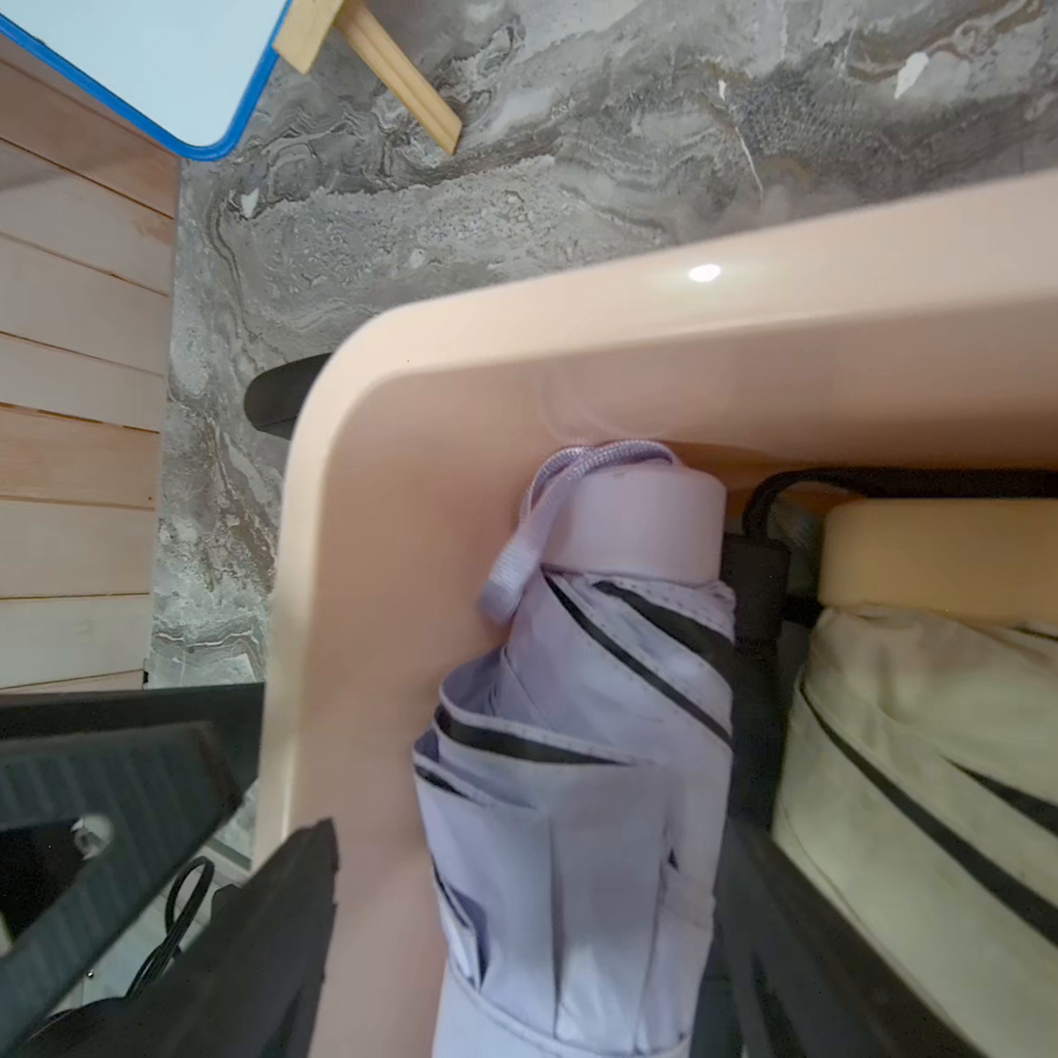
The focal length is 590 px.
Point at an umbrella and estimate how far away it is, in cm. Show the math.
Position in the image: (575, 743)
Edges: (414, 747), (730, 751)
Size in the image = √((730 − 414)² + (751 − 747)²) = 316 px
Actual size ≈ 7.0 cm
Distance = focal length × actual size ÷ size in the image = 590 × 7.0 ÷ 316 = 13.1 cm
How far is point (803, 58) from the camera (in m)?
0.207
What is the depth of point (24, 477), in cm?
45.9
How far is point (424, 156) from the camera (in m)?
0.313
